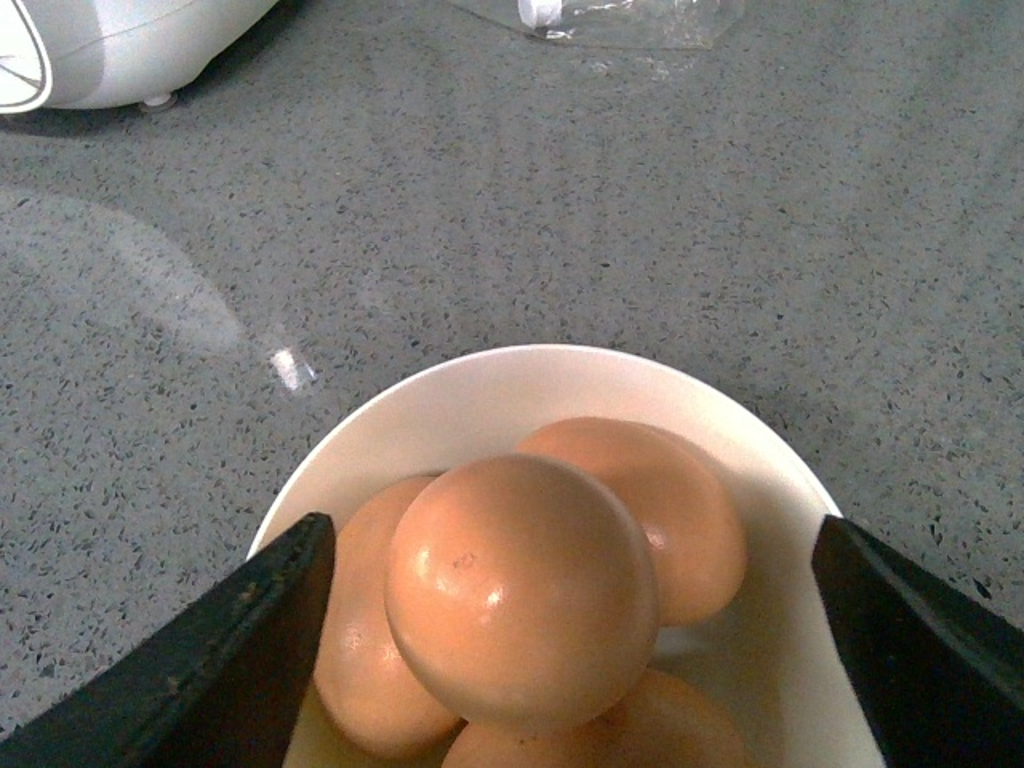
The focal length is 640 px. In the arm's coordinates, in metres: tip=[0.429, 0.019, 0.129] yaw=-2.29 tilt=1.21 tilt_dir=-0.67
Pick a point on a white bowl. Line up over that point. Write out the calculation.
White bowl: at (532, 388)
Spot straight below the gripper: (563, 534)
Error right in the image ~ -0.006 m
Error up in the image ~ 0.049 m
Image right, in the arm's axes = (cos(yaw), sin(yaw)) = (cos(-2.29), sin(-2.29)) = (-0.659, -0.752)
Image up, in the arm's axes = (-sin(yaw), cos(yaw)) = (0.752, -0.659)
Move = error right * image right + error up * image up = -0.006 * (-0.659, -0.752) + 0.049 * (0.752, -0.659) = (0.041, -0.028) m
New position = tip + move = (0.429, 0.019) + (0.041, -0.028) = (0.470, -0.009) m
Distance to move = sqrt(0.041**2 + (-0.028)**2) = 0.050 m
Already lined up (within 0.02 m)? 0.050 >= 0.02, so no
